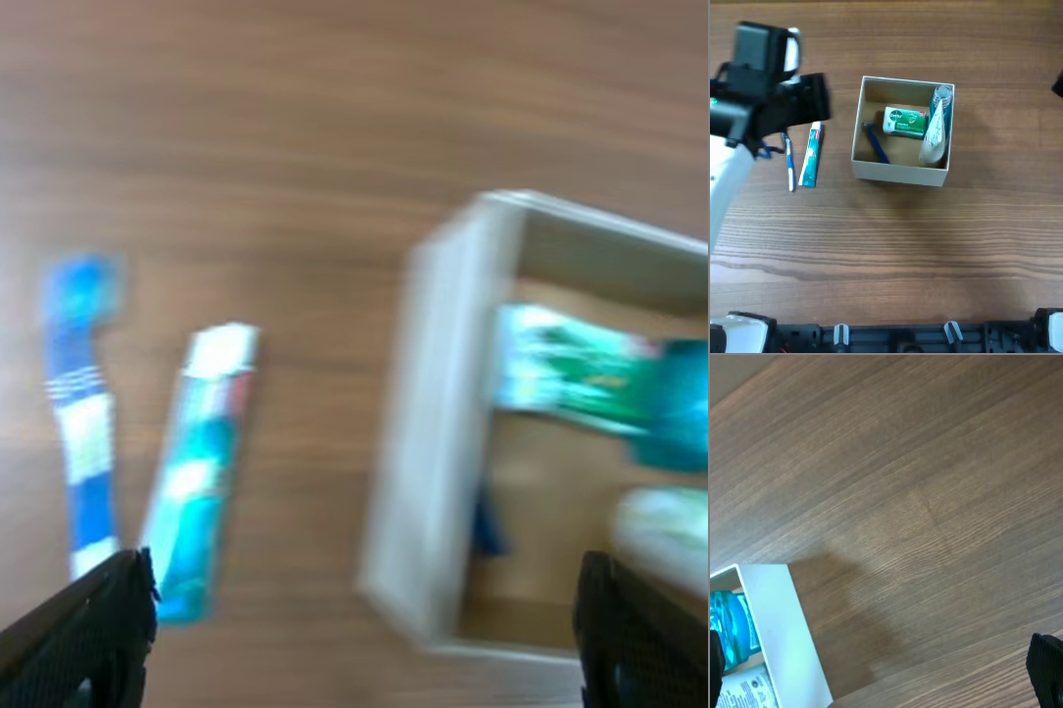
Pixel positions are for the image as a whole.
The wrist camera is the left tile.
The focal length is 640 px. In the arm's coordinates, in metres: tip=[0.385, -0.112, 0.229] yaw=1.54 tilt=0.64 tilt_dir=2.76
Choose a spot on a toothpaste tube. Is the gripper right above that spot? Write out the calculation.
Toothpaste tube: pixel (201, 472)
Going straight down, the gripper lands at: (248, 486)
Offset right in the picture ≈ -0.024 m
Offset up in the picture ≈ 0.007 m
Picture right, in the arm's axes = (cos(yaw), sin(yaw)) = (cos(1.54), sin(1.54)) = (0.031, 1.000)
Picture up, in the arm's axes = (-sin(yaw), cos(yaw)) = (-1.000, 0.031)
Move = offset right × picture right + offset up × picture up = -0.024 × (0.031, 1.000) + 0.007 × (-1.000, 0.031) = (-0.008, -0.024) m
Target = tip + move = (0.385, -0.112) + (-0.008, -0.024) = (0.377, -0.136) m
Distance to move = √((-0.008)² + (-0.024)²) = 0.025 m
Lined up (within 0.02 m)? 0.025 ≥ 0.02, so no
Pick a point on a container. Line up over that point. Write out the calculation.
Container: pixel (427, 433)
Going straight down, the gripper lands at: (248, 486)
Offset right in the picture ≈ 0.070 m
Offset up in the picture ≈ 0.026 m
Picture right, in the arm's axes = (cos(yaw), sin(yaw)) = (cos(1.54), sin(1.54)) = (0.031, 1.000)
Picture up, in the arm's axes = (-sin(yaw), cos(yaw)) = (-1.000, 0.031)
Move = offset right × picture right + offset up × picture up = 0.070 × (0.031, 1.000) + 0.026 × (-1.000, 0.031) = (-0.024, 0.071) m
Target = tip + move = (0.385, -0.112) + (-0.024, 0.071) = (0.361, -0.041) m
Distance to move = √((-0.024)² + 0.071²) = 0.075 m
Lined up to begin with (within 0.02 m)? 0.075 ≥ 0.02, so no
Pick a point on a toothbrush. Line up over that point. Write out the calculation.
Toothbrush: pixel (83, 421)
Going straight down, the gripper lands at: (248, 486)
Offset right in the picture ≈ -0.081 m
Offset up in the picture ≈ 0.032 m
Picture right, in the arm's axes = (cos(yaw), sin(yaw)) = (cos(1.54), sin(1.54)) = (0.031, 1.000)
Picture up, in the arm's axes = (-sin(yaw), cos(yaw)) = (-1.000, 0.031)
Move = offset right × picture right + offset up × picture up = -0.081 × (0.031, 1.000) + 0.032 × (-1.000, 0.031) = (-0.035, -0.080) m
Target = tip + move = (0.385, -0.112) + (-0.035, -0.080) = (0.350, -0.192) m
Distance to move = √((-0.035)² + (-0.080)²) = 0.087 m
Lined up to begin with (within 0.02 m)? 0.087 ≥ 0.02, so no
